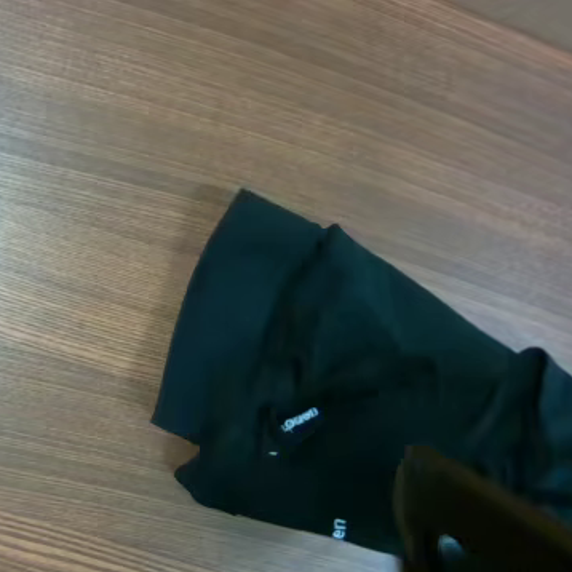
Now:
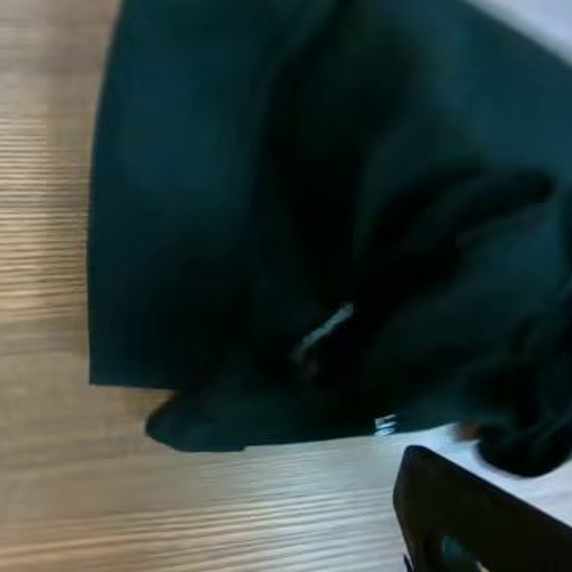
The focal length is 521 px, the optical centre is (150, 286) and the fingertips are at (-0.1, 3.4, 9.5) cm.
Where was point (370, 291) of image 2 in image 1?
[326, 402]
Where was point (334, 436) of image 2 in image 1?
[303, 527]
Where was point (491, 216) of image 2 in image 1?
[396, 378]
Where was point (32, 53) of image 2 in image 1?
[168, 240]
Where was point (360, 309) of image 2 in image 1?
[323, 415]
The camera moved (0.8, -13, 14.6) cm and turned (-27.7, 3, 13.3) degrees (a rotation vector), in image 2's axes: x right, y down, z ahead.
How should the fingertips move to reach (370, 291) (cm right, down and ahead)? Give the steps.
Match in image 1: (326, 402)
Lens distortion: small
Without the rotation = (326, 402) rotated by (27.7, -3, -13.3) degrees = (293, 105)
Parallax in y = 105 - 291 = -186 px
Pixels from centre = 105 - 286 = -181 px
Depth = (focal length * move down - pixels from centre * move ahead) / parallax = (521 * (-13) - (-181) * 14.6) / (-186) = (-6773 - (-2642.6)) / (-186) = -4130.4 / (-186) = 22.2 cm
Right of the camera = (x - centre x) * depth / focal length = (370 - 150) * 22.2 / 521 = 9.4 cm
Down from the camera = (y - centre y) * depth / focal length = (291 - 286) * 22.2 / 521 = 0.2 cm
From the fingertips = (right, down, depth) - fingertips = (9.4, 0.2, 22.2) - (-0.1, 3.4, 9.5) = (9.5, -3.2, 12.7) cm
Would the fingertips close on that exact spot? no
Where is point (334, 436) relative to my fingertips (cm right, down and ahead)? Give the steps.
Match in image 1: (303, 527)
Lens distortion: small
Without the rotation = (303, 527) rotated by (27.7, -3, -13.3) degrees = (282, 227)
Parallax in y = 227 - 436 = -209 px
Pixels from centre = 227 - 286 = -59 px
Depth = (focal length * move down - pixels from centre * move ahead) / parallax = (521 * (-13) - (-59) * 14.6) / (-209) = (-6773 - (-861.4)) / (-209) = -5911.6 / (-209) = 28.3 cm
Right of the camera = (x - centre x) * depth / focal length = (334 - 150) * 28.3 / 521 = 10.0 cm
Down from the camera = (y - centre y) * depth / focal length = (436 - 286) * 28.3 / 521 = 8.1 cm
From the fingertips = (right, down, depth) - fingertips = (10.0, 8.1, 28.3) - (-0.1, 3.4, 9.5) = (10.1, 4.7, 18.8) cm
Would the fingertips close on that exact spot? no
